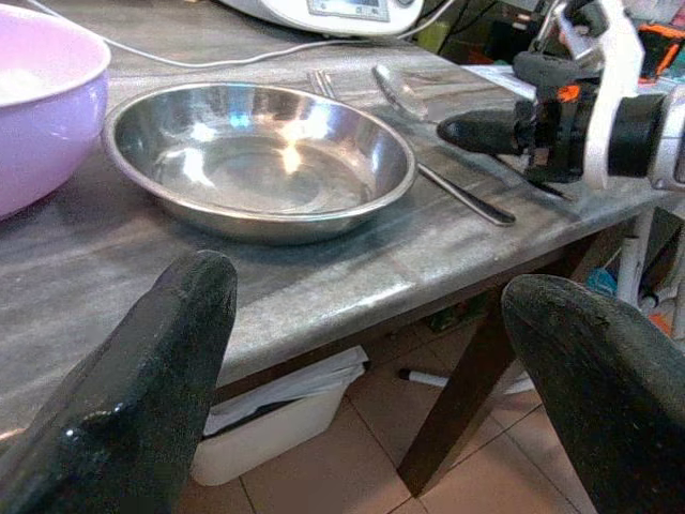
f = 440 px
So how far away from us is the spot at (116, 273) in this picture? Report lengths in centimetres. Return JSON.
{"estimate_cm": 18.0}
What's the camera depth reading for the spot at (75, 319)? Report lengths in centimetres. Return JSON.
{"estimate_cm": 15.9}
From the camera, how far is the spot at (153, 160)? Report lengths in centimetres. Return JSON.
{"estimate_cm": 22.3}
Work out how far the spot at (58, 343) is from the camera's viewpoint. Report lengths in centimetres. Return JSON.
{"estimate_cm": 15.1}
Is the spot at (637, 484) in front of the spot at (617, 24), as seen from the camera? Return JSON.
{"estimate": true}
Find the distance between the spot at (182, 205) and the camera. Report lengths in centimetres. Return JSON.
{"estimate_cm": 17.9}
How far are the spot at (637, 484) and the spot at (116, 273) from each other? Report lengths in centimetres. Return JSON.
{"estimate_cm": 18.3}
